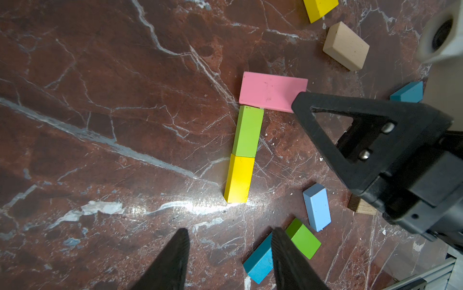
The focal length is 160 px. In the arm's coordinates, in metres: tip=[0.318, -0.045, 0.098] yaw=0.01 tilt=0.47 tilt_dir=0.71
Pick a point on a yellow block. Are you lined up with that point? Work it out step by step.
Yellow block: at (239, 178)
Spot straight below the gripper: (201, 180)
Error right in the picture ~ 0.040 m
Error up in the picture ~ 0.003 m
Picture right, in the arm's axes = (cos(yaw), sin(yaw)) = (cos(0.01), sin(0.01)) = (1.000, 0.010)
Picture up, in the arm's axes = (-sin(yaw), cos(yaw)) = (-0.010, 1.000)
Move = error right * picture right + error up * picture up = 0.040 * (1.000, 0.010) + 0.003 * (-0.010, 1.000) = (0.040, 0.003) m
New position = tip + move = (0.318, -0.045) + (0.040, 0.003) = (0.358, -0.042) m
Length of the move = sqrt(0.040**2 + 0.003**2) = 0.040 m
Lined up (within 0.02 m)? 0.040 >= 0.02, so no
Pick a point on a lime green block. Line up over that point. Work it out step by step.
Lime green block: at (248, 131)
Spot straight below the gripper: (201, 180)
Error right in the picture ~ 0.049 m
Error up in the picture ~ 0.051 m
Picture right, in the arm's axes = (cos(yaw), sin(yaw)) = (cos(0.01), sin(0.01)) = (1.000, 0.010)
Picture up, in the arm's axes = (-sin(yaw), cos(yaw)) = (-0.010, 1.000)
Move = error right * picture right + error up * picture up = 0.049 * (1.000, 0.010) + 0.051 * (-0.010, 1.000) = (0.048, 0.051) m
New position = tip + move = (0.318, -0.045) + (0.048, 0.051) = (0.366, 0.006) m
Length of the move = sqrt(0.048**2 + 0.051**2) = 0.070 m
Already lined up (within 0.02 m)? 0.070 >= 0.02, so no
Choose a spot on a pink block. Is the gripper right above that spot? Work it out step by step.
Pink block: at (272, 90)
Spot straight below the gripper: (201, 180)
Error right in the picture ~ 0.064 m
Error up in the picture ~ 0.087 m
Picture right, in the arm's axes = (cos(yaw), sin(yaw)) = (cos(0.01), sin(0.01)) = (1.000, 0.010)
Picture up, in the arm's axes = (-sin(yaw), cos(yaw)) = (-0.010, 1.000)
Move = error right * picture right + error up * picture up = 0.064 * (1.000, 0.010) + 0.087 * (-0.010, 1.000) = (0.063, 0.088) m
New position = tip + move = (0.318, -0.045) + (0.063, 0.088) = (0.381, 0.043) m
Length of the move = sqrt(0.063**2 + 0.088**2) = 0.108 m
Lined up (within 0.02 m)? 0.108 >= 0.02, so no
